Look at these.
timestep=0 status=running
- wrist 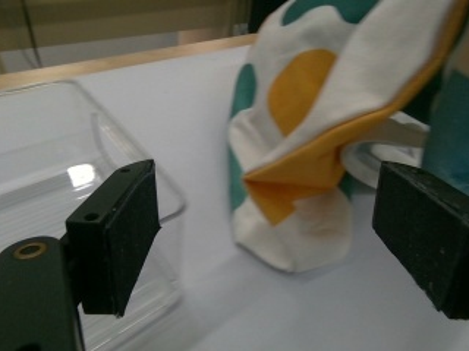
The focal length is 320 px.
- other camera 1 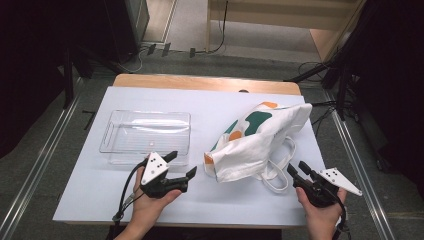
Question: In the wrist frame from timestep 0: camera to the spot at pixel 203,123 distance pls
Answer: The camera is 0.341 meters from the spot at pixel 203,123.

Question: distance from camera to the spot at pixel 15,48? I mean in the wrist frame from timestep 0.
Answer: I'd say 1.278 meters.

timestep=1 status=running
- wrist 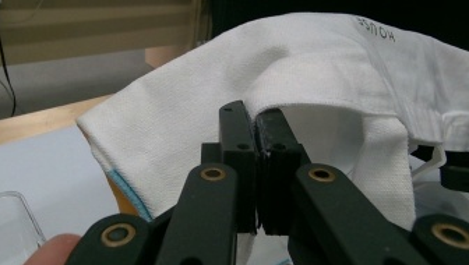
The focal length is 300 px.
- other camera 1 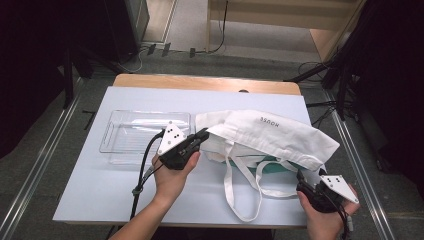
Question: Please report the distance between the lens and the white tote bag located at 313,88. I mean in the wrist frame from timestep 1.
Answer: Roughly 0.126 meters from the viewpoint.

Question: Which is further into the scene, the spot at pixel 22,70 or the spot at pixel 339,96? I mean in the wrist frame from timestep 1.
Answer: The spot at pixel 22,70 lies farther out.

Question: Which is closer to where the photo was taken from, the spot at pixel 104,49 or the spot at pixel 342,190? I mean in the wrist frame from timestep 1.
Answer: The spot at pixel 342,190 is the nearer one.

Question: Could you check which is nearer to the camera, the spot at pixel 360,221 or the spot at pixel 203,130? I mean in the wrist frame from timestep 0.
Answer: The spot at pixel 360,221 is in front.

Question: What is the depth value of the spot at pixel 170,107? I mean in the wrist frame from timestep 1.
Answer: The camera is 0.165 meters from the spot at pixel 170,107.

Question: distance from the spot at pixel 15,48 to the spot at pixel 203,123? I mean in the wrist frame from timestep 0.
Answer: I'd say 1.348 meters.

